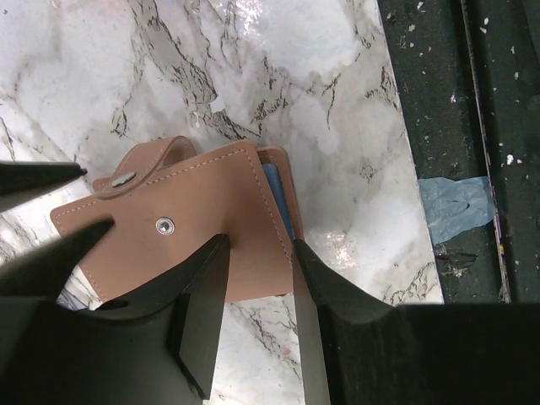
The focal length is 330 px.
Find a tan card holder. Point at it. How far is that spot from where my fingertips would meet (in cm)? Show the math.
Where the fingertips would meet: pixel (258, 248), depth: about 14.9 cm
Tan card holder: pixel (164, 187), depth: about 14.0 cm
Ahead = object depth - fingertip depth = 14.0 - 14.9 = -0.9 cm
Right of the fingertips: about -3.9 cm
Down from the fingertips: about -2.7 cm
Total distance = sqrt(ahead^2 + right^2 + down^2) = sqrt((-0.9)^2 + (-3.9)^2 + (-2.7)^2) = 4.8 cm
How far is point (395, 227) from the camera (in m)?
0.151
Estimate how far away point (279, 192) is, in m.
0.149
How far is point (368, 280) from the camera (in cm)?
16.6
